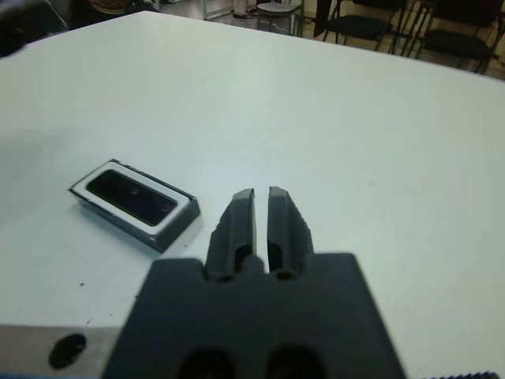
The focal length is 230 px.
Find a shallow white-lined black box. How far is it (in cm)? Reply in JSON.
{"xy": [151, 209], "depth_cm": 19.1}
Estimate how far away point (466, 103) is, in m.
0.369
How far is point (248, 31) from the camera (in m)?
0.623
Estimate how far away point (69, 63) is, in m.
0.476
